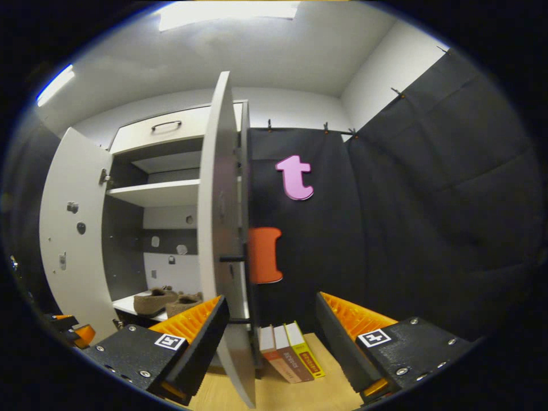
Pixel (264, 110) sits 157 cm from the camera.
In the real scene, pixel (218, 129) and pixel (130, 260) are separated by 71 cm, point to point.
Measured from the camera, pixel (152, 299) is 37 cm away.
The straight-line distance between pixel (305, 182) and pixel (309, 277) is 54 cm.
Pixel (252, 136) has a depth from the camera of 104 cm.
Pixel (309, 277) appears at a camera distance of 79 cm.
